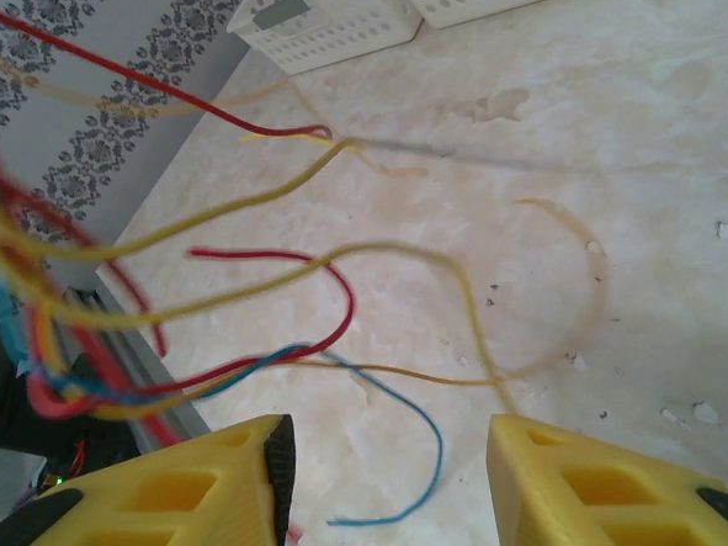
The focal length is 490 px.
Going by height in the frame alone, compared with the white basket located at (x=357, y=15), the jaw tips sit lower.
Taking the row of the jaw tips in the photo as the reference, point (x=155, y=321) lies above it.
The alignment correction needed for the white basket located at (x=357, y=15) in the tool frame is 2.4 cm to the left and 7.8 cm up.
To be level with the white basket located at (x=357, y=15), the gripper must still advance 38.5 cm.
